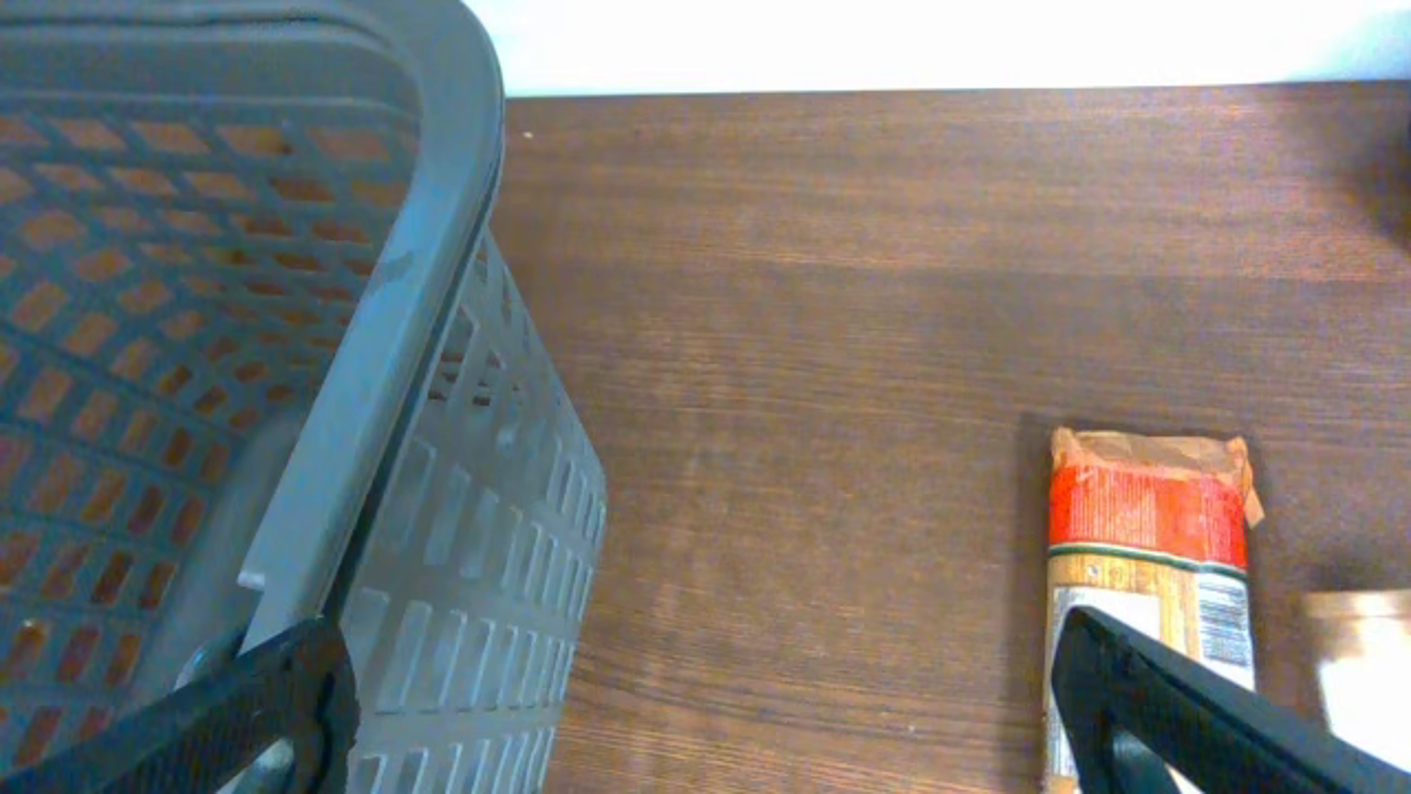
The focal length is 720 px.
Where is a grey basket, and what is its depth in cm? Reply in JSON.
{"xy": [217, 484], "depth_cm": 42.0}
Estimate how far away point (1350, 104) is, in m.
0.44
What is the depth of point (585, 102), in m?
0.55
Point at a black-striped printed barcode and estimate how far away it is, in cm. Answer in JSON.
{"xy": [1222, 596], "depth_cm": 31.6}
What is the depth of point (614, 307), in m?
0.47
